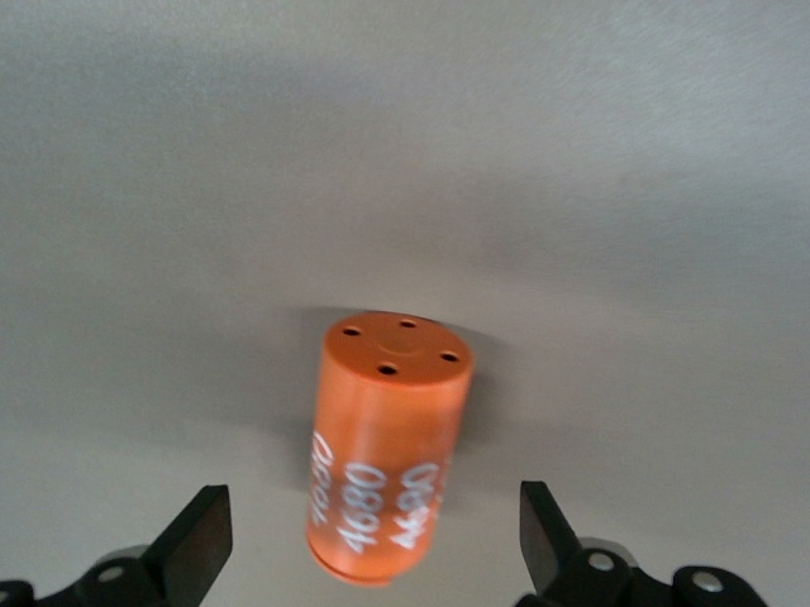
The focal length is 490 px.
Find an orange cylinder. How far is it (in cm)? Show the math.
Location: (395, 369)
Edges: (312, 438), (450, 461)
Size in the image = √((450 - 312)² + (461 - 438)²) = 140 px
Physical size ≈ 4.3 cm
Depth = focal length × physical size / size in the image = 490 × 4.3 / 140 = 15.1 cm
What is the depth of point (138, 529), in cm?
20.7
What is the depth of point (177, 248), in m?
0.156
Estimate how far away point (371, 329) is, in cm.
15.4
